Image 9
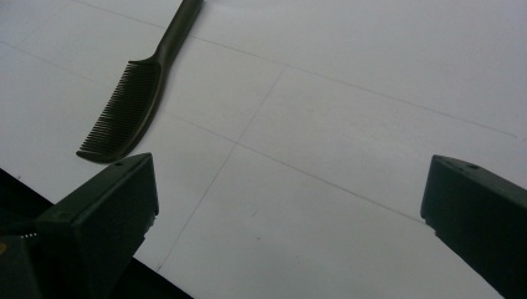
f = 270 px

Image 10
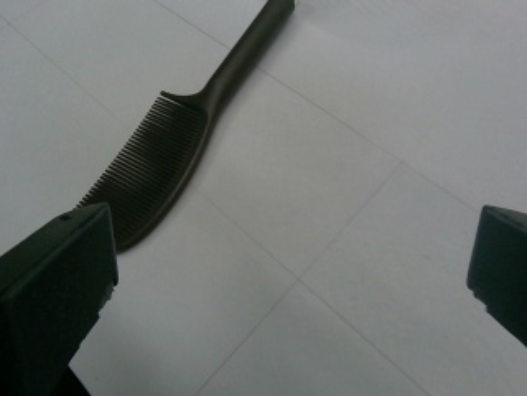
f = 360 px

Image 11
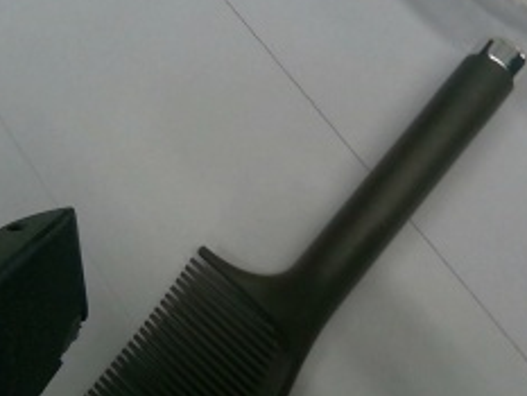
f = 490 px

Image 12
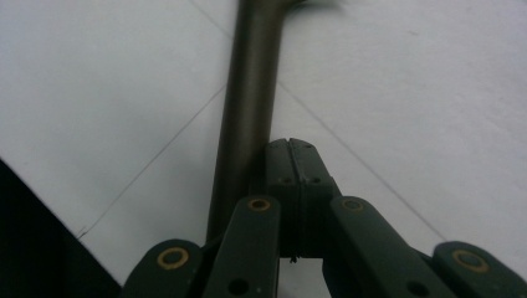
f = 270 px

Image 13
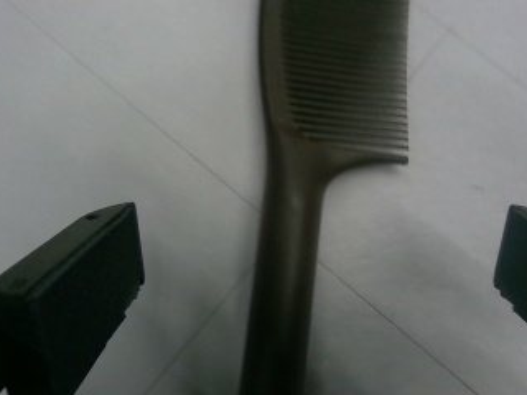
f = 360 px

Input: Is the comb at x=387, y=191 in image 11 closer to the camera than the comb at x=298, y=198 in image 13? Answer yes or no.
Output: no
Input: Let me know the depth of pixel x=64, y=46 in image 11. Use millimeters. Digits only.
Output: 184
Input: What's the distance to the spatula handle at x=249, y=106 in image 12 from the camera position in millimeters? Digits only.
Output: 92
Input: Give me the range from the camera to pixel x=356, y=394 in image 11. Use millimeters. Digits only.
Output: 150
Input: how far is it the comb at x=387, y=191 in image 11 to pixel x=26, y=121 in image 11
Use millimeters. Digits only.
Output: 129
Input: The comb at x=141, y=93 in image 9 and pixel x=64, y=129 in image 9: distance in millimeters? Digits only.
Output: 79
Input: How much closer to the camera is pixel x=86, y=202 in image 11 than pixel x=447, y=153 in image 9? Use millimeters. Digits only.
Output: 34
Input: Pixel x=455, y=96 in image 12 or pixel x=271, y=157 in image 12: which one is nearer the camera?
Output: pixel x=271, y=157 in image 12
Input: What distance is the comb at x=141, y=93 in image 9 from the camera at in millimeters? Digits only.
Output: 251
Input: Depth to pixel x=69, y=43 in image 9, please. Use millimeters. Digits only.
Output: 306
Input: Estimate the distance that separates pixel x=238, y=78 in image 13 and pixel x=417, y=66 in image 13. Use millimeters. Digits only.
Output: 64
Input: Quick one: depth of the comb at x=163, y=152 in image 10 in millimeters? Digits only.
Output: 219
